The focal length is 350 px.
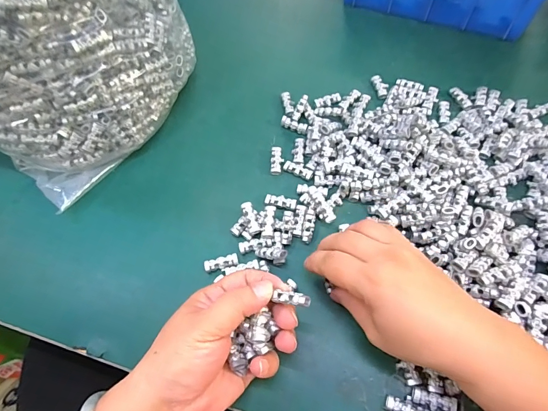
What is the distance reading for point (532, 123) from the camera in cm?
35.4

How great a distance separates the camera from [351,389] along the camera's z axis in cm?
26.3

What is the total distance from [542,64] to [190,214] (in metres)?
0.434

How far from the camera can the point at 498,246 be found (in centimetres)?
28.9

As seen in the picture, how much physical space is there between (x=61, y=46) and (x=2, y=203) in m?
0.179

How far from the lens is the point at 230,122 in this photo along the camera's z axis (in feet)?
1.301

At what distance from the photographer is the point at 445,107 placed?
0.376 m

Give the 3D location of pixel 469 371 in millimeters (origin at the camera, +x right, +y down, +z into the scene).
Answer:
(114, 97, 204)

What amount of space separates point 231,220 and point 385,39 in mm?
299

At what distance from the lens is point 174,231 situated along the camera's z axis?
1.088ft

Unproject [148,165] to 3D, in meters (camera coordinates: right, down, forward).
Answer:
(-0.132, -0.042, 0.365)

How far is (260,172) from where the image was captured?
1.176 feet

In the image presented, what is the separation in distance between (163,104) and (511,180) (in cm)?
35.5

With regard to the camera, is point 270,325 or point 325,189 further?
point 325,189

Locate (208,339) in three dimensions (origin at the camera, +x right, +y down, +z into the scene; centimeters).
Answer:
(-4.0, 8.3, 21.4)

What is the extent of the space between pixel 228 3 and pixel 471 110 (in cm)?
35.1

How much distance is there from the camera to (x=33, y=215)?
1.130ft

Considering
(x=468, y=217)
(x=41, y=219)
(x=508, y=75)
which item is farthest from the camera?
(x=508, y=75)

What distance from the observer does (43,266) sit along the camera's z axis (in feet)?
1.041

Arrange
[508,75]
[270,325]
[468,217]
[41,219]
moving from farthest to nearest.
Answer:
[508,75]
[41,219]
[468,217]
[270,325]

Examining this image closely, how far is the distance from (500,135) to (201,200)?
0.303 m

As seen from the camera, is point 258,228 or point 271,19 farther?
point 271,19

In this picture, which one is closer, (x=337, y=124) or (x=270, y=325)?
(x=270, y=325)
